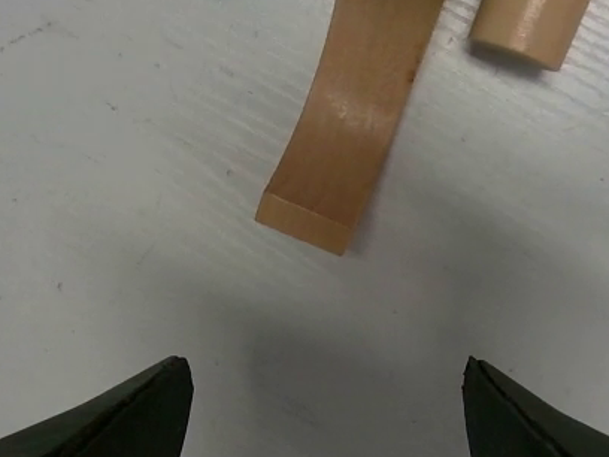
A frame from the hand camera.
- If the tan cylinder located at (538, 3) were knocked straight sideways toward the closer of the photo's left and right edges, which edge would it head for, left or right?
= right
- To make the tan cylinder located at (538, 3) bump the arched tan block located at (358, 99) by a sideways shove, should the shove go rightward or leftward, as the camera sees it?
= leftward
